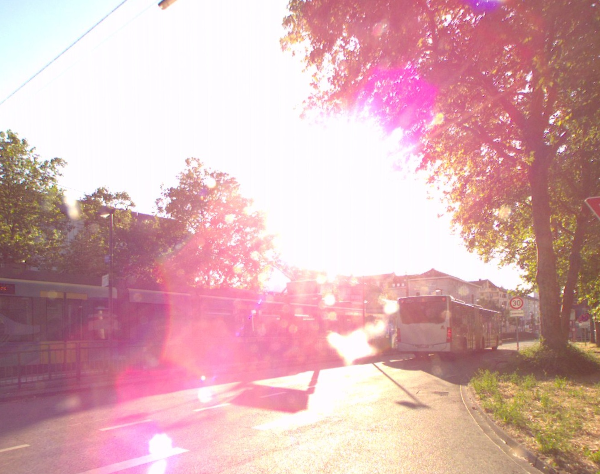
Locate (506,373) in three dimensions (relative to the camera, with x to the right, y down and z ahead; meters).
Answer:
(5.82, 3.87, 12.80)

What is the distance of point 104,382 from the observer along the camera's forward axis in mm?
10083

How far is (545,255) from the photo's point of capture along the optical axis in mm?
13780

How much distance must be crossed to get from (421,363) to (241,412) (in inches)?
530

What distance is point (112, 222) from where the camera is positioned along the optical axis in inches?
457

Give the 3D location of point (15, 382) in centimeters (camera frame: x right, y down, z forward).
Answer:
(-700, 344, 957)

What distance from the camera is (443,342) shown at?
2034 cm

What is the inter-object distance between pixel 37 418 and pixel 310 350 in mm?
13343

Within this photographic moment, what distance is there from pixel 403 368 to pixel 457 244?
10345 millimetres

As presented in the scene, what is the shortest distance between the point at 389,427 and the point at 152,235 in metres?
34.8

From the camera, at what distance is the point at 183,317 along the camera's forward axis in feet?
53.6

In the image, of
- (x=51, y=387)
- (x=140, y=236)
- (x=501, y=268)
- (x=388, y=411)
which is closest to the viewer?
(x=388, y=411)

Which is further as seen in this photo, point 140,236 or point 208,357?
point 140,236

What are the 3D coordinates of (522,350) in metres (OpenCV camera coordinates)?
(6.59, 3.41, 13.66)

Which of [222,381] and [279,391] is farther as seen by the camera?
[222,381]

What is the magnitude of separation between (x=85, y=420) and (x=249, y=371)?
815 cm

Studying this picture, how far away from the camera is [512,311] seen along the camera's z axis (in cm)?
2181

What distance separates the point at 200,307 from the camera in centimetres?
1712

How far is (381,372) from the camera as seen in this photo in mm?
14983

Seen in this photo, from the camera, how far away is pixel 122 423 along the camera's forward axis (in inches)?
247

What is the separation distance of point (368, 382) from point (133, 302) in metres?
8.26

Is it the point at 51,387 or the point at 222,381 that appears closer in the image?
the point at 51,387

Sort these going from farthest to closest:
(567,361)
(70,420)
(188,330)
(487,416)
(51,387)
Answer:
(188,330)
(567,361)
(51,387)
(487,416)
(70,420)
